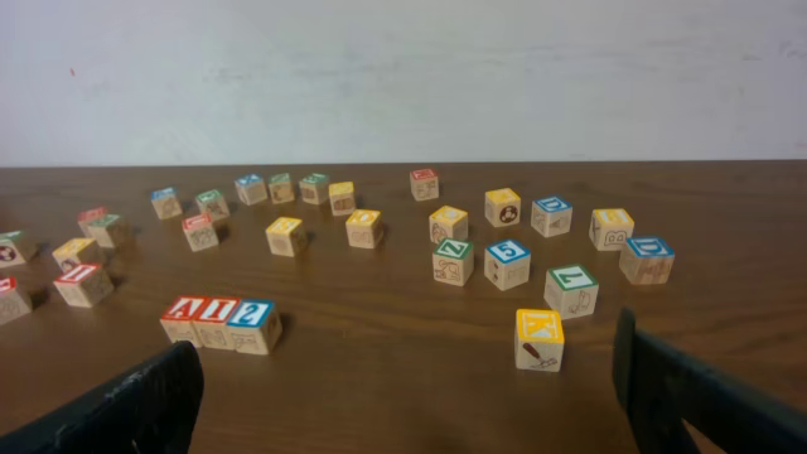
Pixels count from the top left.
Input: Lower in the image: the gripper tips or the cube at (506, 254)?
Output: The gripper tips
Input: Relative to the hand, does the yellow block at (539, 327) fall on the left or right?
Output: right
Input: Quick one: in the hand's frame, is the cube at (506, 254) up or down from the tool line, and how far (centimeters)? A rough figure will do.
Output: 10 down
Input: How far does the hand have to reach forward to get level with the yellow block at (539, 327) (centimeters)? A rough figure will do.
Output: 16
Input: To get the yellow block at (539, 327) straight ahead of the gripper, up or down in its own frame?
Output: down
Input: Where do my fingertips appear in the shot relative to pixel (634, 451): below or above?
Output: Above
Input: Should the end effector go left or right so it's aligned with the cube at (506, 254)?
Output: right
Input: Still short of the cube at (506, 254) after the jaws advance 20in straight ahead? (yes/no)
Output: No
